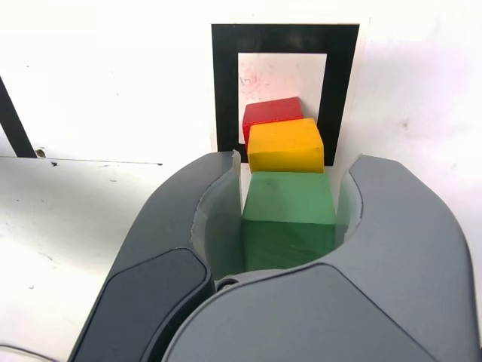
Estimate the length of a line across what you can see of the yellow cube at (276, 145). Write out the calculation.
Real size ≈ 4.0 cm
Edge pixels: (248, 145), (322, 145)
Apparent size = 322 − 248 = 74 px
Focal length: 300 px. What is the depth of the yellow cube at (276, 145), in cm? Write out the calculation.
Distance from the camera = focal length × real size / apparent size = 300 × 4.0 / 74 = 16.2 cm
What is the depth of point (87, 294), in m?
0.380
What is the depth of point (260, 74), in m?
0.212
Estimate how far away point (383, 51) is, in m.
0.196
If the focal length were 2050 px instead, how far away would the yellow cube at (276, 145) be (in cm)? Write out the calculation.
Distance from the camera = focal length × real size / apparent size = 2050 × 4.0 / 74 = 110.8 cm
